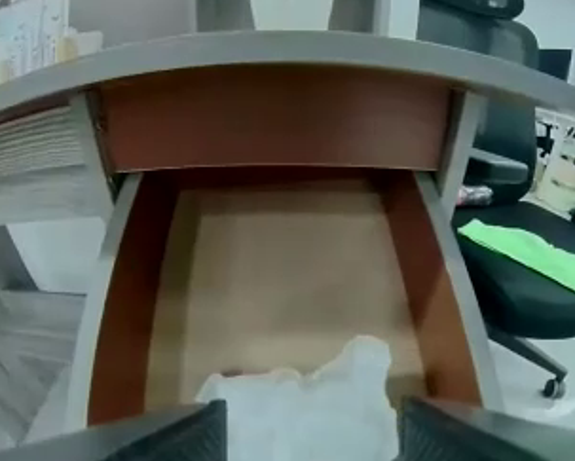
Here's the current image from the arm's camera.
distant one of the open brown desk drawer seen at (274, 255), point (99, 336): The open brown desk drawer seen at (274, 255).
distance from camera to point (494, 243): 46.4 centimeters.
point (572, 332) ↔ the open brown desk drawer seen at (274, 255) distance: 50.1 centimeters.
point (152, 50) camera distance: 9.1 centimeters.
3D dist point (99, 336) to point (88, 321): 1.0 centimeters.
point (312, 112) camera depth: 14.8 centimeters.
